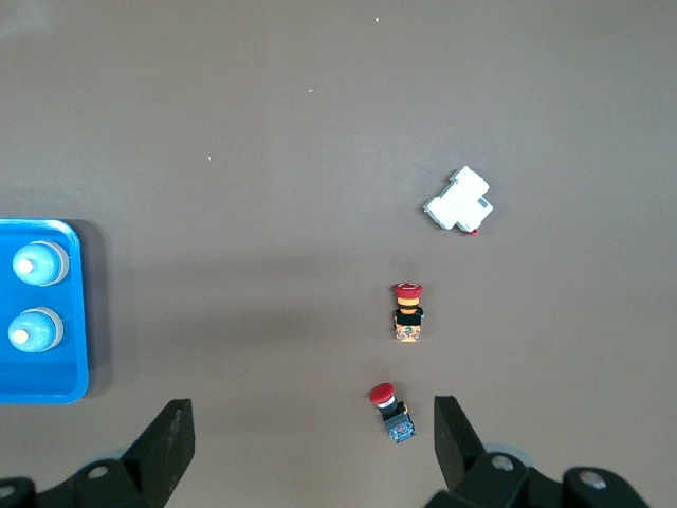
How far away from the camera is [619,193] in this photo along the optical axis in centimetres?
56.1

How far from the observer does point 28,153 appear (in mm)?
570

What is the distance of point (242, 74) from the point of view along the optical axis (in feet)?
1.81

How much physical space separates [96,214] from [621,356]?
781 millimetres

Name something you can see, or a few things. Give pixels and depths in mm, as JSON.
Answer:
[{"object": "tray", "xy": [65, 385], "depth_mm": 594}]

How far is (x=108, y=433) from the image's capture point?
2.020 feet

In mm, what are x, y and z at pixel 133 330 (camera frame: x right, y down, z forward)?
(-304, 110, 597)

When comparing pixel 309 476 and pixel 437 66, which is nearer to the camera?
pixel 437 66

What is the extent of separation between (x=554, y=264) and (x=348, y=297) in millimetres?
295

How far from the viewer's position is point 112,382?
1.989 feet

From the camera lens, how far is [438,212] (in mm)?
538

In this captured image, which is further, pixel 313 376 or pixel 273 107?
pixel 313 376

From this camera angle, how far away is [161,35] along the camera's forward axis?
0.55 metres

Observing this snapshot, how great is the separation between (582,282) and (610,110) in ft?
0.78

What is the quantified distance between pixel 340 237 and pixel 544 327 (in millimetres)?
320

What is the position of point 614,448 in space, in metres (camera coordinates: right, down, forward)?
(0.406, 0.286, 0.603)

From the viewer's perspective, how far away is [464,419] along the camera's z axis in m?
0.13

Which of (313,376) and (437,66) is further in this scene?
(313,376)
